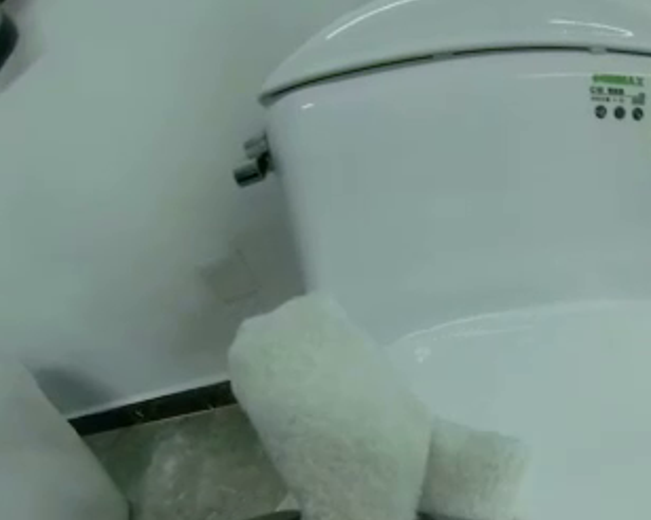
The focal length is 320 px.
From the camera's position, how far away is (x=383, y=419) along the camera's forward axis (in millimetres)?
87

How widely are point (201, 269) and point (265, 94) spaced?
0.472 metres

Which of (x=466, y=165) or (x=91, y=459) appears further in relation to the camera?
(x=91, y=459)

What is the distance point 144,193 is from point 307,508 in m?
0.630

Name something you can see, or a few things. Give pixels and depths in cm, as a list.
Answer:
- tank (504,140): 21.4 cm
- cloth (332,436): 8.6 cm

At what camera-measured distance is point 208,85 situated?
0.499 meters

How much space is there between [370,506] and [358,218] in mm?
199

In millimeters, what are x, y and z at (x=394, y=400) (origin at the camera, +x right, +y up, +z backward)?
(22, -45, -93)

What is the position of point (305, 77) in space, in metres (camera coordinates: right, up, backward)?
(-0.015, 0.123, -0.213)

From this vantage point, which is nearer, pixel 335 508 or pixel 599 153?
pixel 335 508

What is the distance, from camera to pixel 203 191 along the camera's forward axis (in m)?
0.569

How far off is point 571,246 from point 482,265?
8.1cm

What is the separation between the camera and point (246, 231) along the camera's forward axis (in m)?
0.594

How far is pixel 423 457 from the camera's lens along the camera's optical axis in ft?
0.269

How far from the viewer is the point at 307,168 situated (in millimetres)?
232

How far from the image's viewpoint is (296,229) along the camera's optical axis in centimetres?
24.9

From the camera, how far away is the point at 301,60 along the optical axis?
21.2cm

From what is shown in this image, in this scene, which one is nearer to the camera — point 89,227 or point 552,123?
point 552,123
